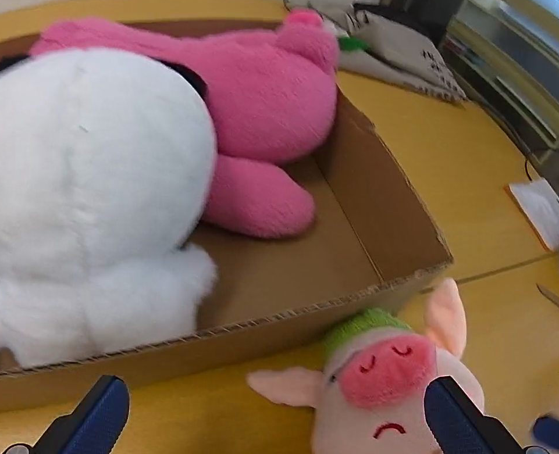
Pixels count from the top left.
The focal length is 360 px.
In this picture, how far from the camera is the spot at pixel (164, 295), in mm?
It's roughly 165 mm from the lens.
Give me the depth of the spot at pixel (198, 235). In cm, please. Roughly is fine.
Maybe 26 cm.
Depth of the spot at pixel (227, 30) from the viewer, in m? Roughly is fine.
Around 0.36 m.
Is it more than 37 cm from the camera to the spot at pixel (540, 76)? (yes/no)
Yes
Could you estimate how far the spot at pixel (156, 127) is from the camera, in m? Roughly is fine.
0.14 m or so.
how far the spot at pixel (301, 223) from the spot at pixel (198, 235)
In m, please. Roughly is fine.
My estimate is 0.08 m.
